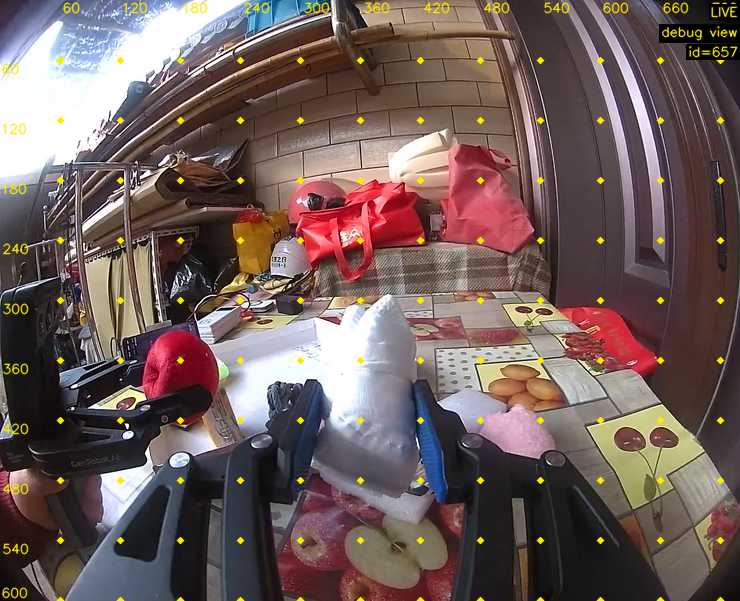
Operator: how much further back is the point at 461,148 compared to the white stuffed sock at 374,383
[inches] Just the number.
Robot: 23.8
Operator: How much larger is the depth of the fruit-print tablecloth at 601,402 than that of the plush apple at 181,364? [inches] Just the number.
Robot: 3.1
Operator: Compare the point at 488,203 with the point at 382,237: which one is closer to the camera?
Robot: point at 488,203
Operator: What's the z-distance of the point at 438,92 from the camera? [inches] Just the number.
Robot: 36.8
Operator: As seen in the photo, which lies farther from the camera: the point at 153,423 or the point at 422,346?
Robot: point at 422,346
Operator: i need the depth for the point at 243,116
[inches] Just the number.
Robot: 45.4
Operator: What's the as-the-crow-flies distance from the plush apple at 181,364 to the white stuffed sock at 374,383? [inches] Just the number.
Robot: 5.1
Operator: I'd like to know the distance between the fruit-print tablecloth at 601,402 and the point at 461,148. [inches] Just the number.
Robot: 30.1
